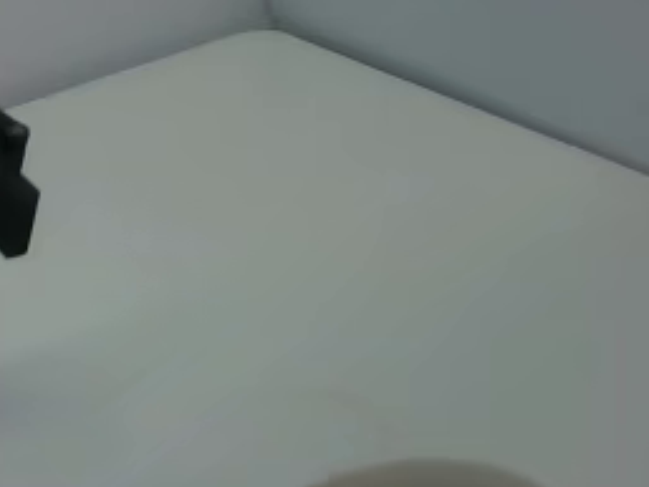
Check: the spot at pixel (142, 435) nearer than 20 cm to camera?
No
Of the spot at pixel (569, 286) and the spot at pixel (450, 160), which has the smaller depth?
spot at pixel (569, 286)
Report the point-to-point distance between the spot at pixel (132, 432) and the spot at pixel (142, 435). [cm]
0.5
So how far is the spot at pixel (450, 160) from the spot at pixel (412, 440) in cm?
23.7
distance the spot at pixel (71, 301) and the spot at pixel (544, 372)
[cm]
22.0
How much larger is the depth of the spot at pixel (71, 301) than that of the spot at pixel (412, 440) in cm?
14.0
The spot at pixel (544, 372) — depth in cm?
54.4
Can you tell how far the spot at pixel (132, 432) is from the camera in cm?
55.1
